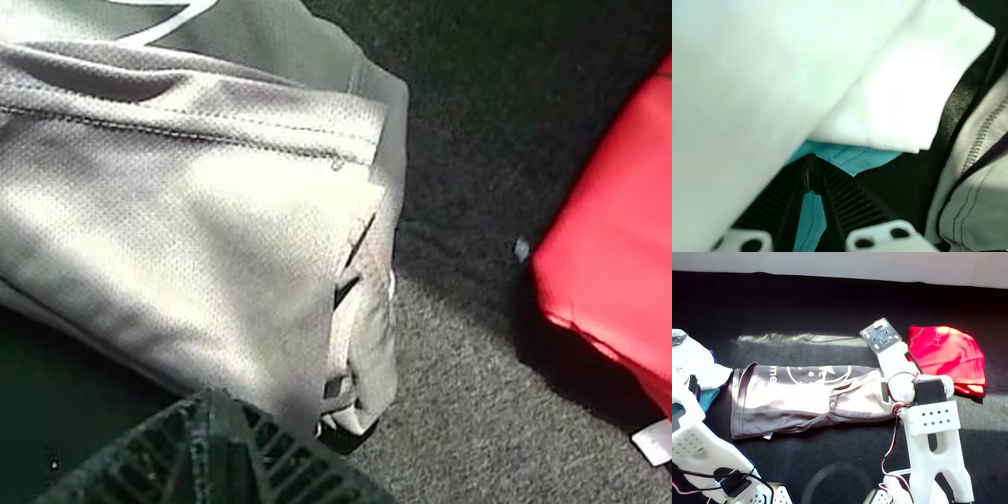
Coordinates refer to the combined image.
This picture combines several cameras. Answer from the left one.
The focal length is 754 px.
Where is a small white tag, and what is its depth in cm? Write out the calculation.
Pixel: (660, 440)
Endpoints: (650, 424), (670, 461)
Apparent size = sqrt((670 - 650)^2 + (461 - 424)^2) = 42 px
Real size ≈ 1.5 cm
Distance = focal length * real size / apparent size = 754 * 1.5 / 42 = 26.9 cm
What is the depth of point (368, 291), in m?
0.222
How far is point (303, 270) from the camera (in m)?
0.215
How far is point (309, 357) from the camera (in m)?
0.220
